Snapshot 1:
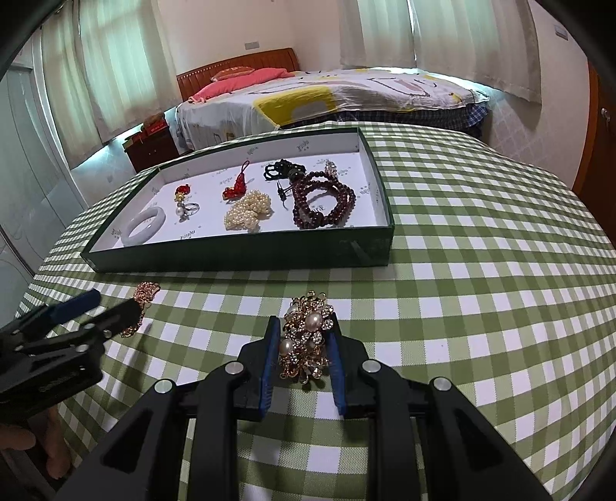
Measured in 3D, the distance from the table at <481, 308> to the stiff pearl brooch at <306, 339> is eleven centimetres.
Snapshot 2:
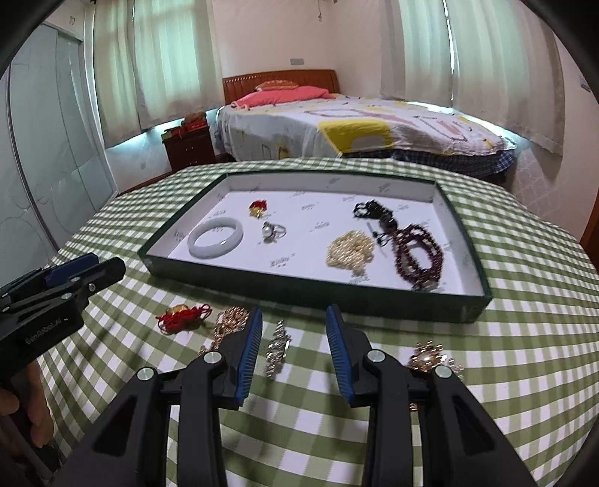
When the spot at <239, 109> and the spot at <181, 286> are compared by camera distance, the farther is the spot at <239, 109>.
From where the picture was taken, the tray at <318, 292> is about sixteen centimetres away.
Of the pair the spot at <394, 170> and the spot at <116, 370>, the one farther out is the spot at <394, 170>.
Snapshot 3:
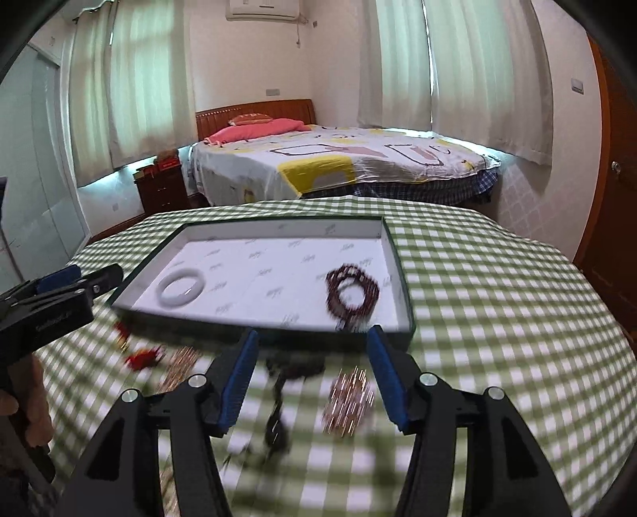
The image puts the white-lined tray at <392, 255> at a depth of twenty-six centimetres.
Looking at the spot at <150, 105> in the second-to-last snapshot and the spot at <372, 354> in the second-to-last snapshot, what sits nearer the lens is the spot at <372, 354> in the second-to-last snapshot.
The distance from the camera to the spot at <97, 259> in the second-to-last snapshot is fifteen centimetres.
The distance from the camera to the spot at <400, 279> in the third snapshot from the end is fourteen centimetres.
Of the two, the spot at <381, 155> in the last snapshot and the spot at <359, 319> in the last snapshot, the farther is the spot at <381, 155> in the last snapshot.
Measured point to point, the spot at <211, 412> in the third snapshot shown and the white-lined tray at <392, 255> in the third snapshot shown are twenty-four centimetres apart.
